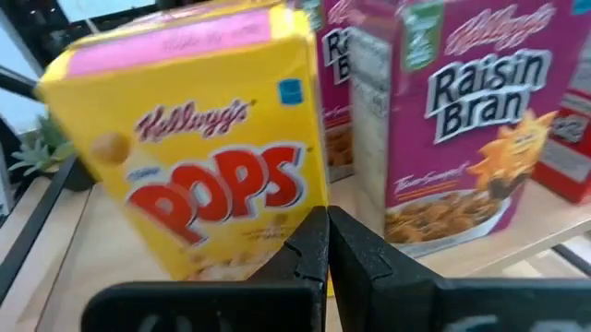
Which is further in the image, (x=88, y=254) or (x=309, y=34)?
(x=88, y=254)

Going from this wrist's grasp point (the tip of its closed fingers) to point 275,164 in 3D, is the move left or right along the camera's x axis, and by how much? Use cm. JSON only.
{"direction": "left", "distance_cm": 1.9}

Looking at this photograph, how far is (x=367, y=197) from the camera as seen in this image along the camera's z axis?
0.154 metres

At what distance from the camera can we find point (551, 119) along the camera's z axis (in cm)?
12.0

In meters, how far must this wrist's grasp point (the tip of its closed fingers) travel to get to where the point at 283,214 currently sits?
0.017

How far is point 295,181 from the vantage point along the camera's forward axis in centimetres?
10.2

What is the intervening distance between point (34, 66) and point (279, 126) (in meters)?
3.765

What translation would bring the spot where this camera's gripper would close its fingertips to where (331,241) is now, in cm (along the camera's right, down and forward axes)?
(-0.2, 0.3, -2.4)

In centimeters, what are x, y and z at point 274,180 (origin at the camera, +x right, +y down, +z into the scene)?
(-0.9, 0.4, 10.1)

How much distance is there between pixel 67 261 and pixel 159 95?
0.178 meters

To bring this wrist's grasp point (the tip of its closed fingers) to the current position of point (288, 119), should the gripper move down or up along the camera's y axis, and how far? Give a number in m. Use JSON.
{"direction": "up", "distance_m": 0.032}

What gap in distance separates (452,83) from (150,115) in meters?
0.096

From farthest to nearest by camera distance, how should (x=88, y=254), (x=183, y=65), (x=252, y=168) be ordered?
1. (x=88, y=254)
2. (x=252, y=168)
3. (x=183, y=65)

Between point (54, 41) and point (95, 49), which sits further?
point (54, 41)

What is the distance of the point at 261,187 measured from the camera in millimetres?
102

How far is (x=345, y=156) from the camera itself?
0.203 meters

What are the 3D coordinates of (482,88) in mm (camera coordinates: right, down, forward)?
(64, -28, 105)

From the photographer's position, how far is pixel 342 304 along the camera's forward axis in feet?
0.269

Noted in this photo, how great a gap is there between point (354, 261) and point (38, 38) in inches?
148.75

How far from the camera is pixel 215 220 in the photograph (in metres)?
0.109

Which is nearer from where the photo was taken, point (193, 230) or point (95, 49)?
point (95, 49)

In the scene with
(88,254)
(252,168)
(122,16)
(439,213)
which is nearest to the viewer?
(252,168)

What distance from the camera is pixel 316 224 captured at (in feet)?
0.287

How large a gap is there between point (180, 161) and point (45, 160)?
0.536 meters

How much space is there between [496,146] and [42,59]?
3.828 metres

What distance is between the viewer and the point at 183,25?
8.3 cm

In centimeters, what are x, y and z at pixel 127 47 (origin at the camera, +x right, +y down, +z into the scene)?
(-4.6, -3.2, 7.9)
